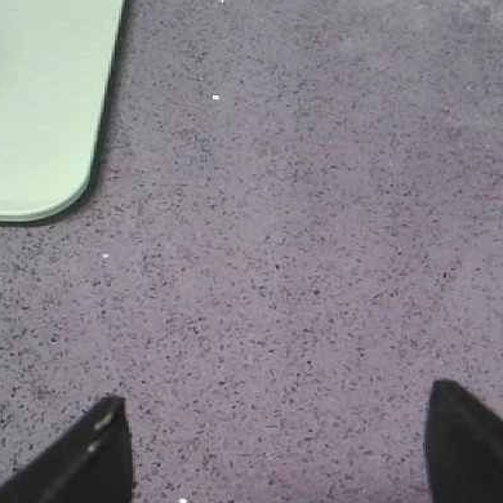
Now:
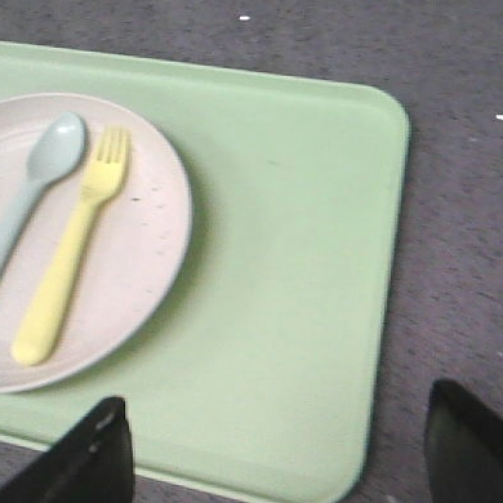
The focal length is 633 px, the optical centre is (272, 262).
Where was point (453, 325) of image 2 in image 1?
[172, 100]
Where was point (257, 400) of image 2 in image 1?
[2, 163]
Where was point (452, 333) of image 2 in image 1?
[171, 105]
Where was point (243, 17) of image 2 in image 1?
out of view
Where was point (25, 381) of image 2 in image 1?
out of view
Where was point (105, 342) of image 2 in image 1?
out of view
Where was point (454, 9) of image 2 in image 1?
out of view
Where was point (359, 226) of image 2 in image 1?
[90, 44]
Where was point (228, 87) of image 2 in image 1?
out of view
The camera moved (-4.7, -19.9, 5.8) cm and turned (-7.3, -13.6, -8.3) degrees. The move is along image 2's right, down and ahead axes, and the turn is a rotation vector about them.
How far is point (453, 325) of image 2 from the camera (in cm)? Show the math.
Same point in image 1: (172, 100)
Lens distortion: small
Without the rotation = (172, 100) rotated by (7.3, 13.6, 8.3) degrees = (353, 9)
Shift in y = 9 - 325 = -316 px
Pixels from centre = 9 - 262 = -253 px
Depth = (focal length * move down - pixels from centre * move ahead) / shift = (633 * (-19.9) - (-253) * 5.8) / (-316) = (-12596.7 - (-1467.4)) / (-316) = -11129.3 / (-316) = 35.2 cm
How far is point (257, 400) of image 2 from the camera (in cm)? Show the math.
Same point in image 1: (2, 163)
Lens distortion: small
Without the rotation = (2, 163) rotated by (7.3, 13.6, 8.3) degrees = (182, 61)
Shift in y = 61 - 400 = -339 px
Pixels from centre = 61 - 262 = -201 px
Depth = (focal length * move down - pixels from centre * move ahead) / shift = (633 * (-19.9) - (-201) * 5.8) / (-339) = (-12596.7 - (-1165.8)) / (-339) = -11430.9 / (-339) = 33.7 cm
